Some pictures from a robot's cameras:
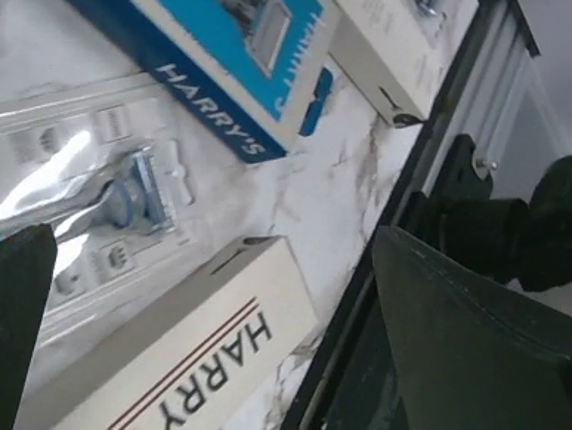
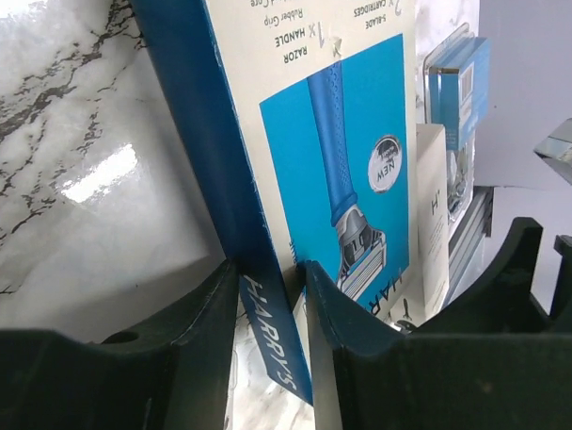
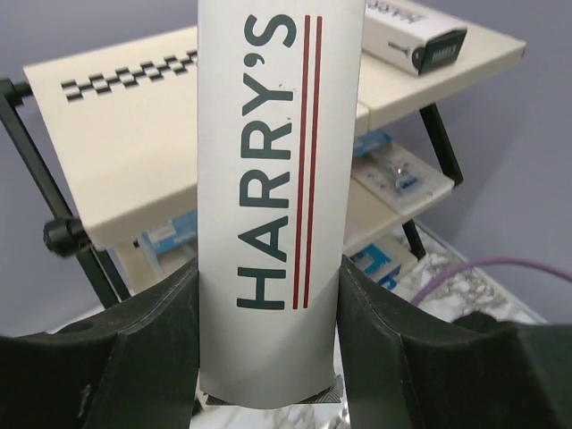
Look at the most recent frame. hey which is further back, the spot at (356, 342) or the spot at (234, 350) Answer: the spot at (234, 350)
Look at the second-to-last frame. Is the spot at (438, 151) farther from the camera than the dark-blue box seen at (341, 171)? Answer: yes
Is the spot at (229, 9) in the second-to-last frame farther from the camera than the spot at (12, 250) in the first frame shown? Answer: no
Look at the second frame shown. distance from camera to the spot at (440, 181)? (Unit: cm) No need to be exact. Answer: ~25 cm
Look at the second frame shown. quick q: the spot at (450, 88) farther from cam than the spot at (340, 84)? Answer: yes
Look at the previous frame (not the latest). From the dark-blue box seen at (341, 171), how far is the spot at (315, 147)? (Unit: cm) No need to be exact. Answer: ~2 cm
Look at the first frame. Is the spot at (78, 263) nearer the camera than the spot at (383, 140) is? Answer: yes
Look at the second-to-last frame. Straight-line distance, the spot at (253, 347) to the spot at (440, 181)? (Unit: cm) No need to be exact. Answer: ~17 cm
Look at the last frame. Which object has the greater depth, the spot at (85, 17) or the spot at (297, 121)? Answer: the spot at (85, 17)
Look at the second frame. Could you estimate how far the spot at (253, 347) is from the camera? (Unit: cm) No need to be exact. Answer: ~19 cm
